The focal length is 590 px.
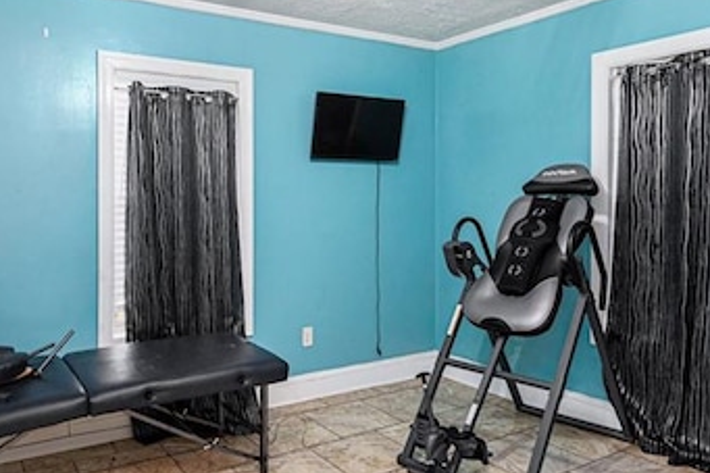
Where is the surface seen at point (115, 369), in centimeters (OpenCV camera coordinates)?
(-115, 63, 275)

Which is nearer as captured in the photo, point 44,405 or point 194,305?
point 44,405

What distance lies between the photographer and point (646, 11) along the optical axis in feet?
11.5

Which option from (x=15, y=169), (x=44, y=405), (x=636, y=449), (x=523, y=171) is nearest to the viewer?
(x=44, y=405)

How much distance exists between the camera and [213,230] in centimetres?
359

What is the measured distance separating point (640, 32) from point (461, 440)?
2485mm

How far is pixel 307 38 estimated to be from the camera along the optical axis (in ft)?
13.4

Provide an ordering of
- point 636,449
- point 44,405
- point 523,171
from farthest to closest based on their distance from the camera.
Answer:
point 523,171 → point 636,449 → point 44,405

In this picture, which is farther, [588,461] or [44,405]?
[588,461]

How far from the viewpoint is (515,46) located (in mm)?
4203

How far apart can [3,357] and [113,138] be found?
1.39 m

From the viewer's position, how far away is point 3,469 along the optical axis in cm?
296

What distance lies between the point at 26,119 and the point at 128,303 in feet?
3.83

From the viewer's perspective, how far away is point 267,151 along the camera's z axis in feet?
12.9

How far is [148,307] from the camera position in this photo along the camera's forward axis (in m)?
3.39

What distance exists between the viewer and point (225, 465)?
3.15 meters

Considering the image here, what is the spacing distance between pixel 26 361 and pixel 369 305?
8.23 ft

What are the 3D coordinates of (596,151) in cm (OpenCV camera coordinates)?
(144, -53, 377)

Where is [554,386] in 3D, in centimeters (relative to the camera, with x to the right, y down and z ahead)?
(90, 68, 292)

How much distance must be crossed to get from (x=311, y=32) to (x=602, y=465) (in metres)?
3.16

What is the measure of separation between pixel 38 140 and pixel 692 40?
354 centimetres

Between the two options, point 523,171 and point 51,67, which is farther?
point 523,171

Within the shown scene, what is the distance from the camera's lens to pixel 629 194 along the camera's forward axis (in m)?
3.54
